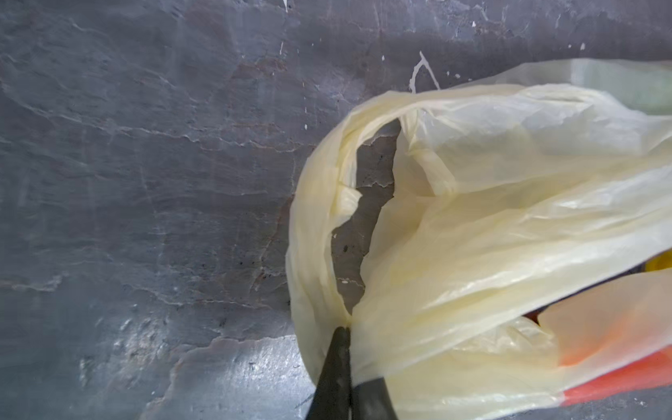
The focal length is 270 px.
**Question:** How far is the spot at pixel (x=237, y=73) from where the picture was taken? A rough figure will do. Reply in plain English.
**Answer:** 0.12 m from the camera.

**Question:** camera to the spot at pixel (x=99, y=198) distance pls
A rough figure will do. Reply in plain English.
**Answer:** Looks like 0.11 m.

**Question:** what depth is the spot at pixel (x=153, y=156) at
A rough figure will do. Reply in plain English.
**Answer:** The camera is 0.11 m from the spot at pixel (x=153, y=156).

**Question:** If you measured straight from the spot at pixel (x=139, y=293) to the spot at pixel (x=153, y=156) with a ruler, what would you get? A rough figure will do. Reply in plain English.
**Answer:** Estimated: 0.05 m.

**Question:** How far back from the lens is the spot at pixel (x=204, y=363)? A rough figure will do. Reply in plain English.
**Answer:** It's 0.12 m away.

**Question:** In three-dimensional space, how far apart are the spot at pixel (x=166, y=243) and the spot at pixel (x=237, y=73)? A rough figure will do. Reply in plain English.
**Answer:** 0.07 m

